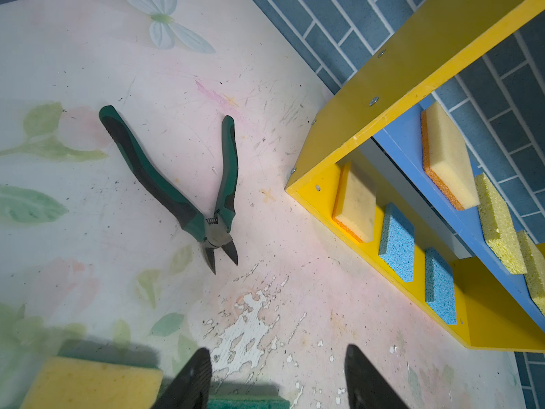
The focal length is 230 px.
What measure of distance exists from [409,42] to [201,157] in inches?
10.12

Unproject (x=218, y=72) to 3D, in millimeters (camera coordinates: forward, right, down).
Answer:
(339, -76, -172)

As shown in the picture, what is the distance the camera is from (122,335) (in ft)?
0.563

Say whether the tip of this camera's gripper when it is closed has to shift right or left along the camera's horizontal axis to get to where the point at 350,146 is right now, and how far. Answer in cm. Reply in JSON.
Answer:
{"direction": "right", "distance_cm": 8.1}

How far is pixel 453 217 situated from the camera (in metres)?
0.257

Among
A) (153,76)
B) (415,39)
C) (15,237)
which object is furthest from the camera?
(153,76)

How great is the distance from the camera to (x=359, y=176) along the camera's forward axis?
1.261ft

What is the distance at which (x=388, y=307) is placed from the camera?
14.13 inches

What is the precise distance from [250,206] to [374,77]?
0.210 m

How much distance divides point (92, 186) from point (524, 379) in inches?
41.34

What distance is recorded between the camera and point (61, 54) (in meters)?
0.230

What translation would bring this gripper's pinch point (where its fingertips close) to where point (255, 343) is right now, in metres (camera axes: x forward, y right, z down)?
(0.134, -0.017, 0.074)

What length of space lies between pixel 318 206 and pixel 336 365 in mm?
193

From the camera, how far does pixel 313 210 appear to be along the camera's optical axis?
333mm

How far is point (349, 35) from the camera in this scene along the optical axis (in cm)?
47.3

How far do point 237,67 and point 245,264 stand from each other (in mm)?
282

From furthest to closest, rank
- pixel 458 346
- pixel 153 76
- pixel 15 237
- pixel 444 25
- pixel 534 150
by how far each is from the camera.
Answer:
pixel 534 150, pixel 458 346, pixel 153 76, pixel 444 25, pixel 15 237

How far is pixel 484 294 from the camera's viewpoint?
47.8cm

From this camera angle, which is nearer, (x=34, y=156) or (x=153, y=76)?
(x=34, y=156)

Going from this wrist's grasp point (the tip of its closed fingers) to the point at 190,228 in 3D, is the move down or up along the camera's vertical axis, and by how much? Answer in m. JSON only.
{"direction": "up", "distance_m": 0.036}

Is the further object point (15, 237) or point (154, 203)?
point (154, 203)

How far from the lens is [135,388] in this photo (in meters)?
0.150

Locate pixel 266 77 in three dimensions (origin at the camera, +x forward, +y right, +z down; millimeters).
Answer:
(399, -10, -195)

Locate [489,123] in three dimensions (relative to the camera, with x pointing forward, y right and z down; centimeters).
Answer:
(47.3, 44.0, -15.1)

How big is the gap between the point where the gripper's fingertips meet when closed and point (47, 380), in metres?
0.147

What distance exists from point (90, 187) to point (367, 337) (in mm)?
364

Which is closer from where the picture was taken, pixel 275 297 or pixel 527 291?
pixel 275 297
